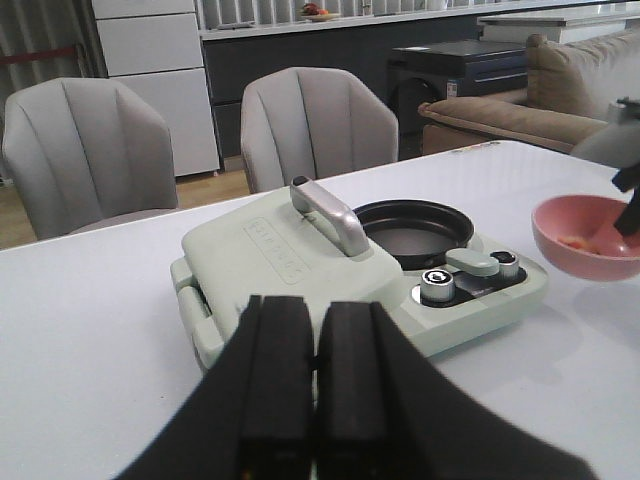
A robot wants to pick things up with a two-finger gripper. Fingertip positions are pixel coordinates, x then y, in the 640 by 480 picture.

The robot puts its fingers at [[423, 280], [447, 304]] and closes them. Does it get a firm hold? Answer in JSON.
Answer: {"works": true}

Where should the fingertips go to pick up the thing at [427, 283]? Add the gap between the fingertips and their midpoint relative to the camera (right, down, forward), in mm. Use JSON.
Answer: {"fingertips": [[419, 279], [441, 307]], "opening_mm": 56, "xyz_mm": [110, 76, 496]}

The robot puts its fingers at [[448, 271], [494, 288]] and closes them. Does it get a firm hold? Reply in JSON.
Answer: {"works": false, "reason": "too_narrow"}

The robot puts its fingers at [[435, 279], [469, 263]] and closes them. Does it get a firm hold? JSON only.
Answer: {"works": true}

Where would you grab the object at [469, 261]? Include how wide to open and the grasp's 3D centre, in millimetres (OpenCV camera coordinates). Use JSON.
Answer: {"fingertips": [[435, 267], [509, 293]], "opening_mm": 82, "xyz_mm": [153, 63, 504]}

